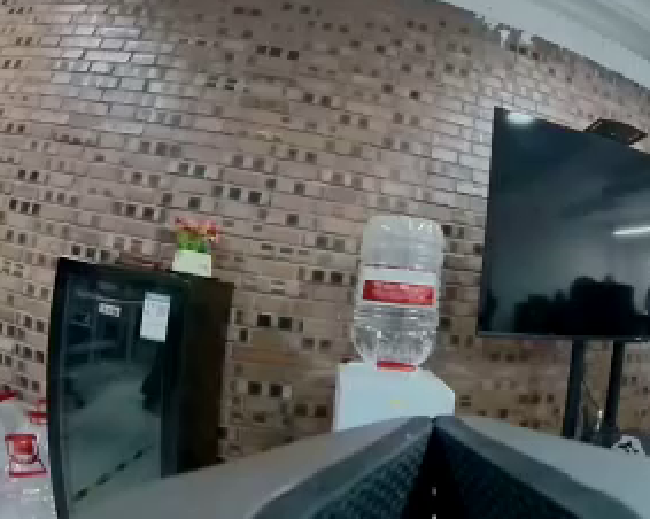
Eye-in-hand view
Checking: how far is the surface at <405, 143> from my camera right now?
The surface at <405, 143> sits about 1.35 metres away.
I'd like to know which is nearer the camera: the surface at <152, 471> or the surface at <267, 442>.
The surface at <152, 471> is the nearer one.
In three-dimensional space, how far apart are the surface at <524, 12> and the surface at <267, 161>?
My estimate is 1.60 metres.
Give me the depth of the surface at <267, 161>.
Its depth is about 1.34 metres.
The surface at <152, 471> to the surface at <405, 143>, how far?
That's roughly 1.38 metres.
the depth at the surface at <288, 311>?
Approximately 1.31 metres.
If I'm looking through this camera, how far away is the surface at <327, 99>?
Estimated at 1.36 metres.
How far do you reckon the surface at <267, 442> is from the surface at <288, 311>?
Just about 0.50 metres.
